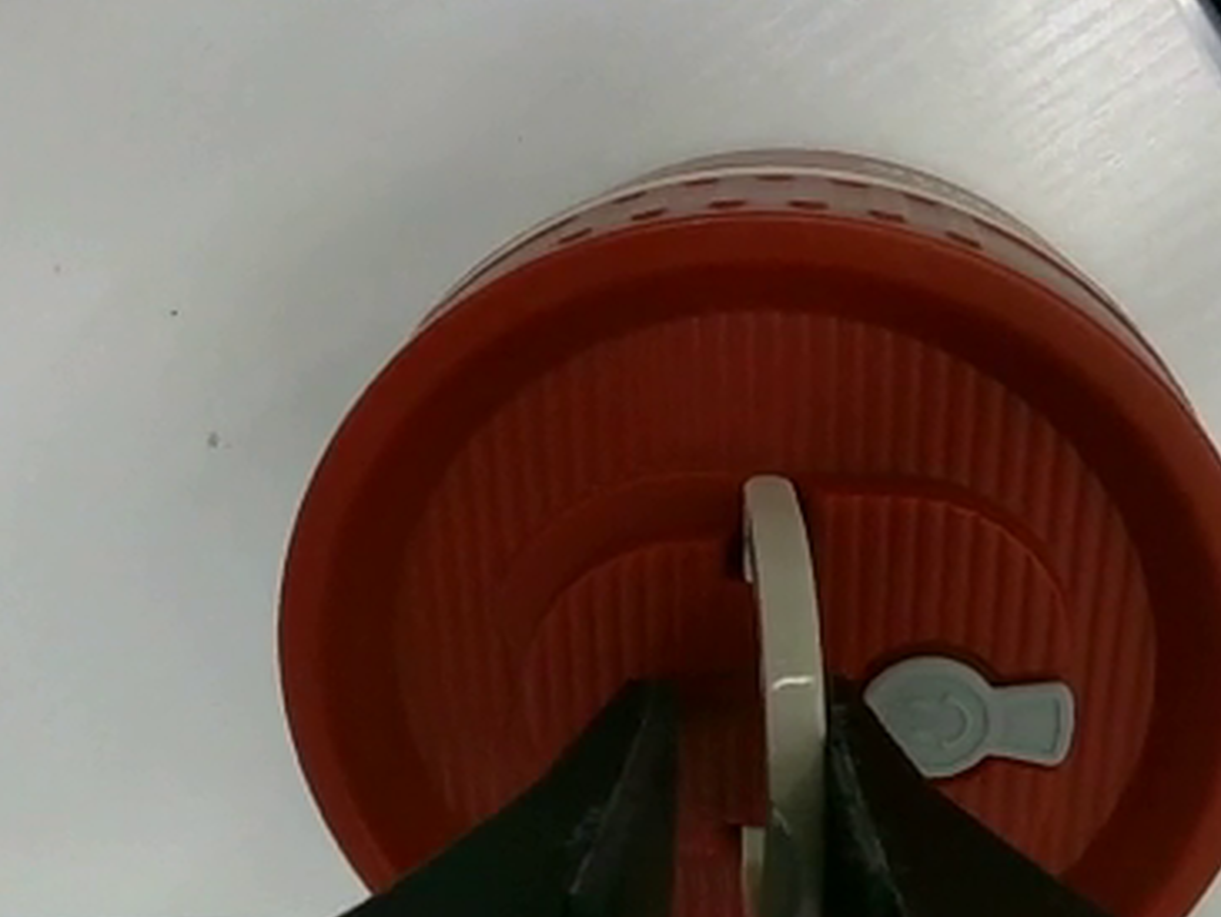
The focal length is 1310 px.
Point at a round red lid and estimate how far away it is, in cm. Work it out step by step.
Location: (523, 510)
Opposite edges: (322, 812), (1195, 428)
Apparent span = sqrt((1195 - 322)**2 + (812 - 428)**2) = 954 px
Actual span ~ 10.6 cm
Depth = focal length * actual span / apparent span = 1310 * 10.6 / 954 = 14.6 cm
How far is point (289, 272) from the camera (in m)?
0.199
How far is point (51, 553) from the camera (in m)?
0.222
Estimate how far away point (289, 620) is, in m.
0.145
